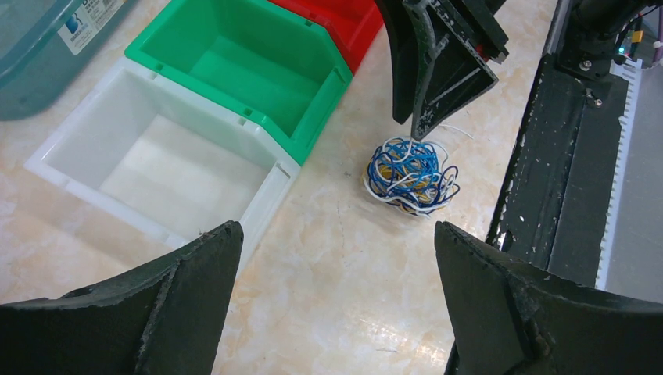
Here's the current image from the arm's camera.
### what depth is the green plastic bin at (249, 55) at
395 millimetres

### So how long's the white bin at (180, 167)?
184 millimetres

### Give me the width of the white bin at (180, 167), please.
118 millimetres

### the depth at the white bin at (180, 167)?
348 millimetres

